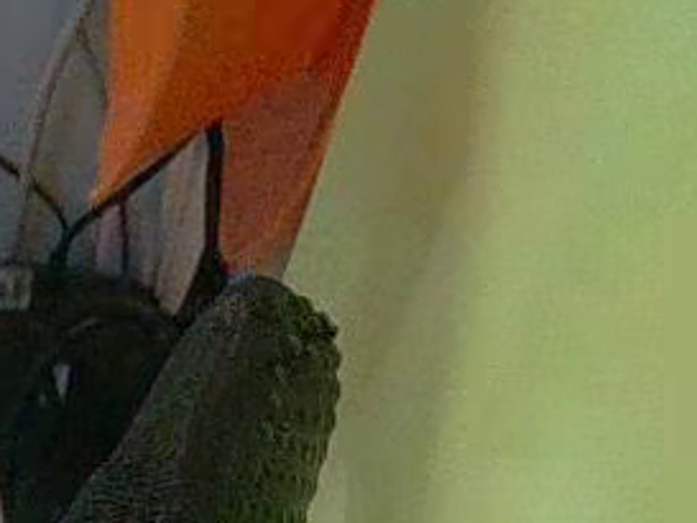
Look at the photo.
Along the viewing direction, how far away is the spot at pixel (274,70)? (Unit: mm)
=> 303 millimeters
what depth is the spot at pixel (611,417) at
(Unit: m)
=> 0.145 meters
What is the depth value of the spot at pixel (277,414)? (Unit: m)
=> 0.090 meters
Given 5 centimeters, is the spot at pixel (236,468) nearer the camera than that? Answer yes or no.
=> no
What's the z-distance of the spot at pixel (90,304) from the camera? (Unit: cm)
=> 55.2 centimeters
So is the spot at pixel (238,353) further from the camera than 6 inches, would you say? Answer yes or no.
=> no
